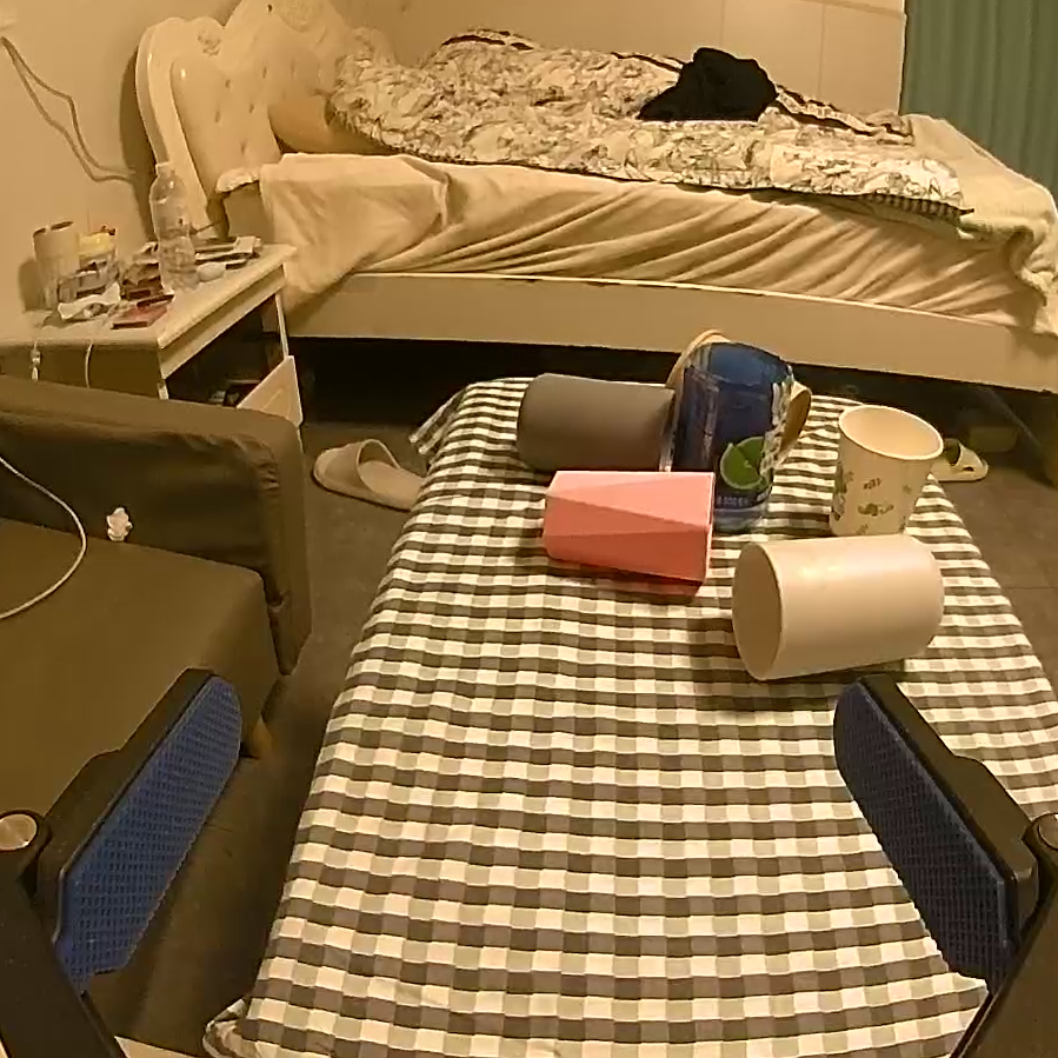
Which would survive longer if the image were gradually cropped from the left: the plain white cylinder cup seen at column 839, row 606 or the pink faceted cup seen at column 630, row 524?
the plain white cylinder cup
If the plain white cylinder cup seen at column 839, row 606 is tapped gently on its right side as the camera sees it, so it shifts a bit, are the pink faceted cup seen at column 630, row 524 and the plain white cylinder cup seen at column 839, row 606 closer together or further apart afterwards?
closer together
